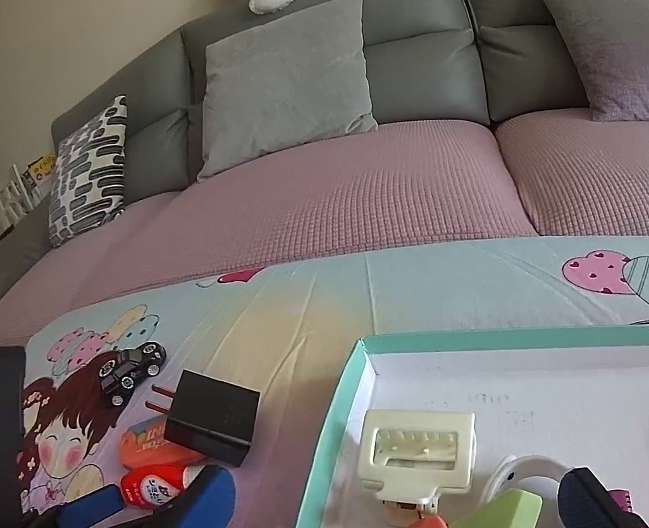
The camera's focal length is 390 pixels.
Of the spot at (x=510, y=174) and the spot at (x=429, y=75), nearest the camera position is the spot at (x=510, y=174).
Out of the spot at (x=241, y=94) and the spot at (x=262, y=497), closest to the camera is the spot at (x=262, y=497).
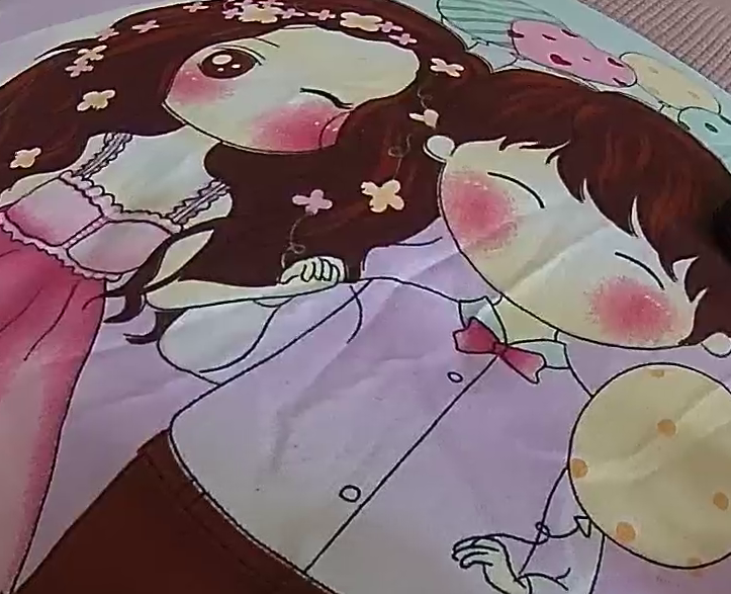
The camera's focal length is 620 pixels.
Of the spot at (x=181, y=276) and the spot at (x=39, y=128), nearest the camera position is the spot at (x=181, y=276).
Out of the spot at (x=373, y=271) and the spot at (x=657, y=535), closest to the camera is the spot at (x=657, y=535).
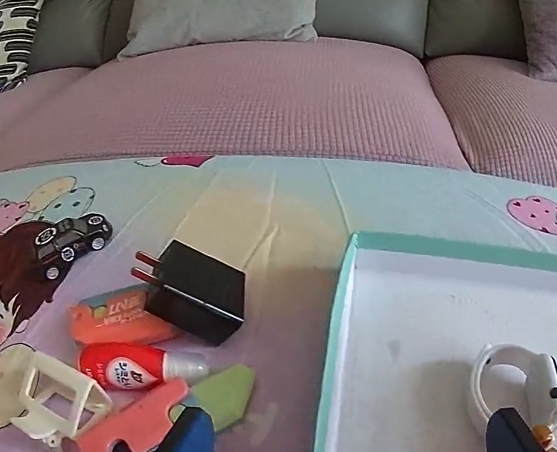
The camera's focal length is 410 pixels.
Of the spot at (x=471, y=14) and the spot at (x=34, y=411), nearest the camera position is the spot at (x=34, y=411).
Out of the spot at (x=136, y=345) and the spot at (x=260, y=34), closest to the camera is the spot at (x=136, y=345).
